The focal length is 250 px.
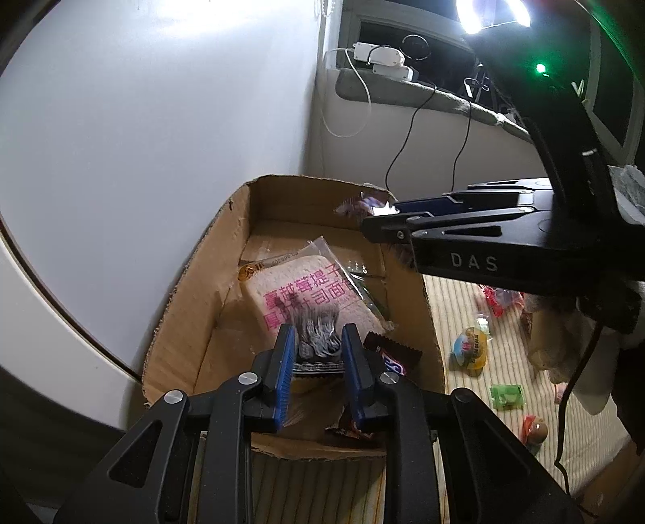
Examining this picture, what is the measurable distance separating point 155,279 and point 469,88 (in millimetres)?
739

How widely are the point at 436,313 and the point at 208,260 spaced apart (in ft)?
0.723

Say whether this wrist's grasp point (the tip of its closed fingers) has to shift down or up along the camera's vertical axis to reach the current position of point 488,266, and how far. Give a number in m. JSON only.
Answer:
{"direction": "up", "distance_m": 0.035}

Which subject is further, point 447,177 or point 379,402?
point 447,177

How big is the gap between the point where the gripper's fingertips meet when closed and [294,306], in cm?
4.9

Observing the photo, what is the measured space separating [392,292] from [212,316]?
6.35 inches

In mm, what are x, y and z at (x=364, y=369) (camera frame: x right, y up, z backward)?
(17, -37, -85)

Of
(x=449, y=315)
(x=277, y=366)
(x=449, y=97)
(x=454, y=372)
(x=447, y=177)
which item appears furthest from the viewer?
(x=447, y=177)

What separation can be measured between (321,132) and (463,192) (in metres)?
0.493

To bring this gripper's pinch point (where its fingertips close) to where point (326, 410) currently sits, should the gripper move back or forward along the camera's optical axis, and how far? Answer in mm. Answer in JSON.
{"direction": "forward", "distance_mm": 20}

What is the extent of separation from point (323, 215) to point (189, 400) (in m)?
0.255

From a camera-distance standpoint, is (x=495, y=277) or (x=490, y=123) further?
(x=490, y=123)

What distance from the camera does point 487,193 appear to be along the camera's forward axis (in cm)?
12.5

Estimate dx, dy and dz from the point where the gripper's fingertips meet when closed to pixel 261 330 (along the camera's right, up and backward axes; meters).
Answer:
(-0.039, -0.010, -0.038)

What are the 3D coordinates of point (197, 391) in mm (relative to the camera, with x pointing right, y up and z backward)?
(-89, -92, -153)

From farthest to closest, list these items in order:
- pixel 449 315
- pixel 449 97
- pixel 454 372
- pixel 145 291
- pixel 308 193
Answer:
1. pixel 449 97
2. pixel 308 193
3. pixel 449 315
4. pixel 454 372
5. pixel 145 291

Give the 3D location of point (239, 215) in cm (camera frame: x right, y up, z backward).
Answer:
(-8.2, 5.5, -24.8)

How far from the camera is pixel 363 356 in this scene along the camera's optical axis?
3.68 inches

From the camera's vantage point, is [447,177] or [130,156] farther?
[447,177]

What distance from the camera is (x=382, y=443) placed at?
12.8 cm

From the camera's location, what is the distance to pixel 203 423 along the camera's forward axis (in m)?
0.064

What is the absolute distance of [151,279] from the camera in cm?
13.8

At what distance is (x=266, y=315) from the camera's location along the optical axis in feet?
0.562

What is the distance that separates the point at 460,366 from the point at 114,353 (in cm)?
26.8

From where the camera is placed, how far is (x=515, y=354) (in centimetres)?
19.5

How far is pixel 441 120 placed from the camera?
455 millimetres

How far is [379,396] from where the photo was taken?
0.074m
